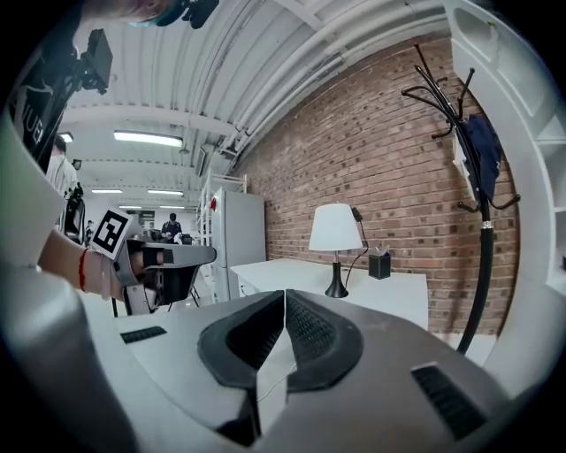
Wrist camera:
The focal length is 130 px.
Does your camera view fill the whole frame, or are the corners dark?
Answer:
The corners are dark, as the wide fisheye view leaves a black border around the image.
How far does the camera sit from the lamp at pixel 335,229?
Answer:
0.45 meters
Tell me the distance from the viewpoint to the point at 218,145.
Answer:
2.36 meters
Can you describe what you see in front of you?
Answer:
I see a fisheye view of a room with gripper jaws in the foreground, a white table with a lamp and a small black container against a brick wall, a black coat rack on the right, and another hand-held device with a square marker on the left.
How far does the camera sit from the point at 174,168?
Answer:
2.99 meters
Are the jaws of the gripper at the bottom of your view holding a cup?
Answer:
No, they aren't holding a cup.
